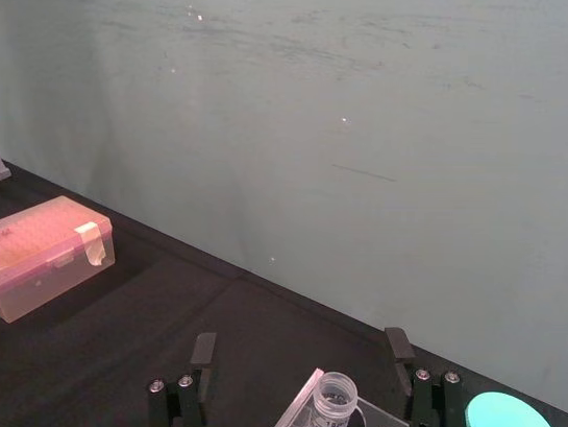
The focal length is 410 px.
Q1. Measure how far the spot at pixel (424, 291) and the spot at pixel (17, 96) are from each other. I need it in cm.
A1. 127.3

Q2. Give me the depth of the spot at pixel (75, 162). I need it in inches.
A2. 47.4

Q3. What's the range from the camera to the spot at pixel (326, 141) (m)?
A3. 0.724

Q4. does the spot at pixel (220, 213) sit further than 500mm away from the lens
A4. yes

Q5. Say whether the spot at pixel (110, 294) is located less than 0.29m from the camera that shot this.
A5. no

